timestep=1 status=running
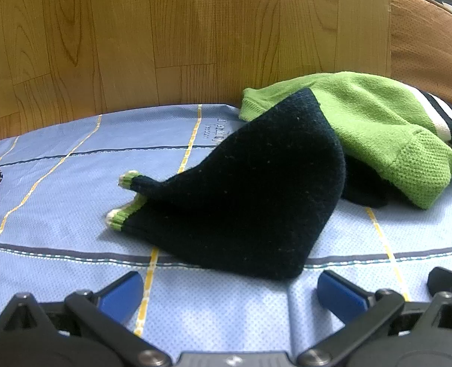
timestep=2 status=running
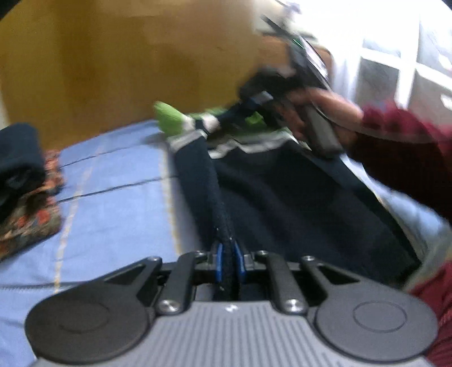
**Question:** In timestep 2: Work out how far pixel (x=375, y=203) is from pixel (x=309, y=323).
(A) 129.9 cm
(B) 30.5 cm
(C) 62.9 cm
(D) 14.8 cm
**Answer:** B

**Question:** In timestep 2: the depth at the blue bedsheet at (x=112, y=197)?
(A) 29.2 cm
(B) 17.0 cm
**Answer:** A

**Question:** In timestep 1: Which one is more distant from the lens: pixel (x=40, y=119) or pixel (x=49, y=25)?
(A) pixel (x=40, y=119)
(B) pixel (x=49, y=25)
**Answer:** A

